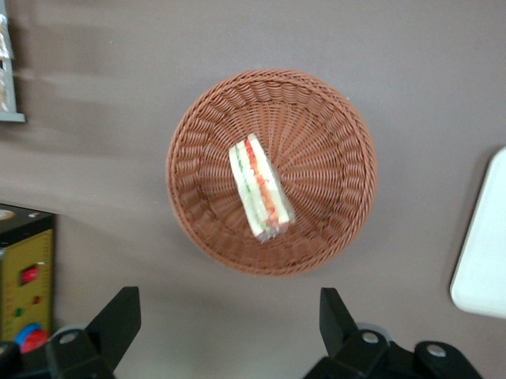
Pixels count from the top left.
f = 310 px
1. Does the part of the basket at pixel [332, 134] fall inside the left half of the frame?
no
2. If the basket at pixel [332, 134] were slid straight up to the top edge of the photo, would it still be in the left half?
no
